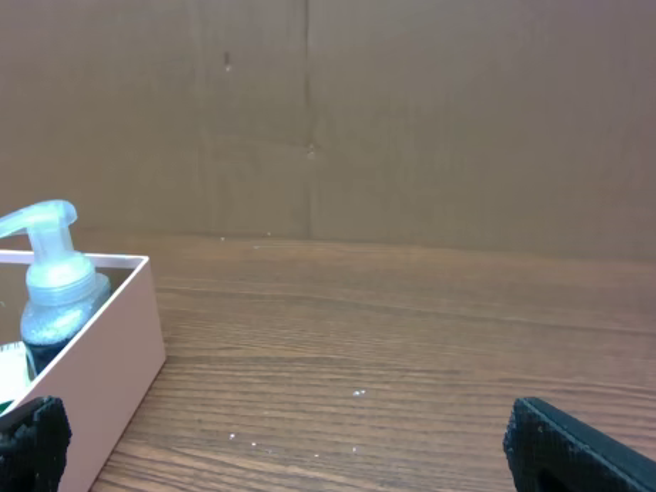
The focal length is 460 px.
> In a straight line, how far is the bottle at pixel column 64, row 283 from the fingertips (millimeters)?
247
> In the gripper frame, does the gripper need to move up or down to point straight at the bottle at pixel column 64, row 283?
down
